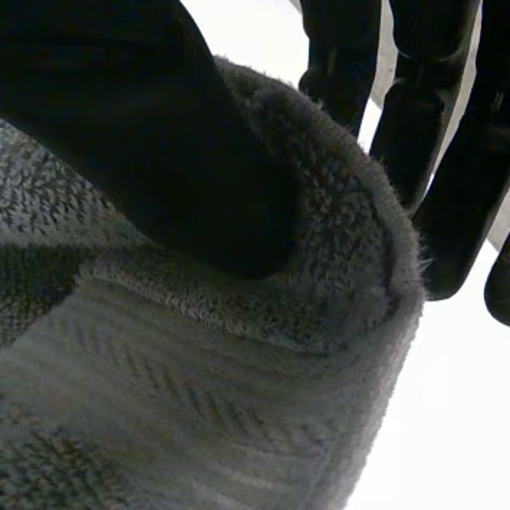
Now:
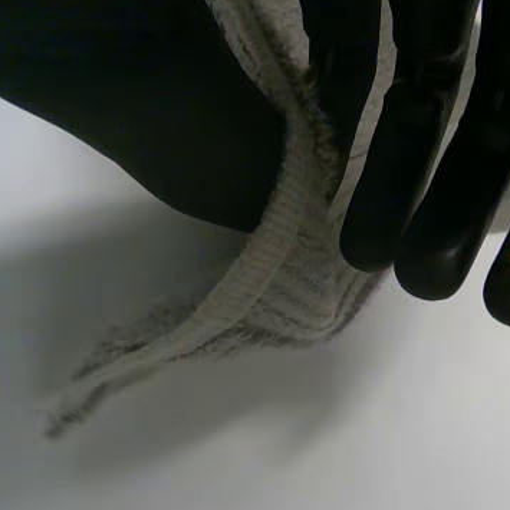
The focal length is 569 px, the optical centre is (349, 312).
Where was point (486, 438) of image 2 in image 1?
out of view
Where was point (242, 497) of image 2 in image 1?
out of view
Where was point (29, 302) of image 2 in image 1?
out of view
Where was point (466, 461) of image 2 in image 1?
out of view
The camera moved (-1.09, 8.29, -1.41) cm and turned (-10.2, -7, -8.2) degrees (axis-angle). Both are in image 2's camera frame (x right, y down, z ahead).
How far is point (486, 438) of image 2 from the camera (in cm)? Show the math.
Match in image 1: out of view, so can't triangulate
Depth ≈ 25.5 cm
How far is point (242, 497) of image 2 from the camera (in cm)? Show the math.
Match in image 1: out of view, so can't triangulate
Depth ≈ 17.1 cm
